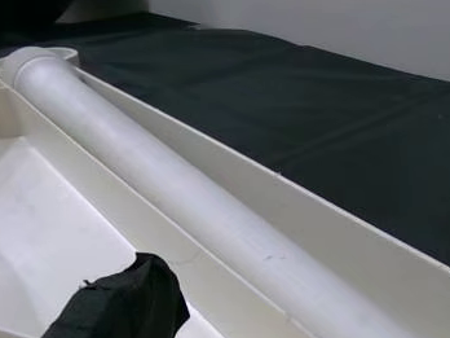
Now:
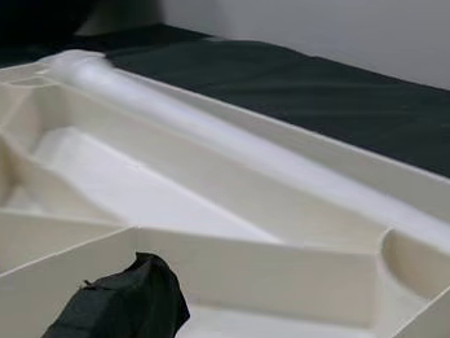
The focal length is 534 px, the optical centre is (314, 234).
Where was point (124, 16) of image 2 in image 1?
[108, 2]
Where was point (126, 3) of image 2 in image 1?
out of view
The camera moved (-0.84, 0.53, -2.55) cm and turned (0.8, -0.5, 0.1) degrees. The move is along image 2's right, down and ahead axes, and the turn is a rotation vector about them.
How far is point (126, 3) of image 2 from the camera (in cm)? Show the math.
Match in image 1: out of view, so can't triangulate
Depth by eye ≈ 84.9 cm
